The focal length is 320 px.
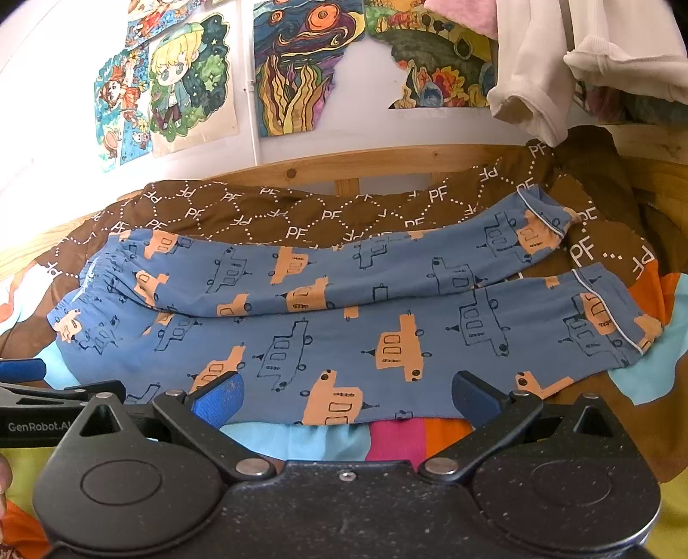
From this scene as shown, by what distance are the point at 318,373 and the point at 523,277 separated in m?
0.23

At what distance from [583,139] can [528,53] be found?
19.6 centimetres

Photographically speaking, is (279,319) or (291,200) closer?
(279,319)

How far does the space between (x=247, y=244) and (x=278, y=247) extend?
0.168 ft

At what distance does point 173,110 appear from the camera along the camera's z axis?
2.044 feet

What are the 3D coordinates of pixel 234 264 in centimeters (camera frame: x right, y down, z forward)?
(-15.7, -4.6, 43.0)

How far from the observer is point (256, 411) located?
0.23 meters

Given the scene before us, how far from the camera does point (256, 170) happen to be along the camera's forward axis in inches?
23.98

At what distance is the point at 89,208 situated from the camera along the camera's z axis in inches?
30.13

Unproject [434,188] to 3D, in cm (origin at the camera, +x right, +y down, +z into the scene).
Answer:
(14.8, -18.5, 51.5)

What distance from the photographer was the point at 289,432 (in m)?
0.21

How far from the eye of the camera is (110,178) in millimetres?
716

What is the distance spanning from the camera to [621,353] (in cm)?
18.1

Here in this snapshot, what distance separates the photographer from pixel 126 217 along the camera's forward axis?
45.1 centimetres

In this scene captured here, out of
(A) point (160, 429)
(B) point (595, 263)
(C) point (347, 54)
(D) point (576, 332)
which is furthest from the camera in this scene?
(C) point (347, 54)

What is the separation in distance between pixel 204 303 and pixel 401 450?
28.2 cm

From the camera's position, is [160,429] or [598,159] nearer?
[160,429]
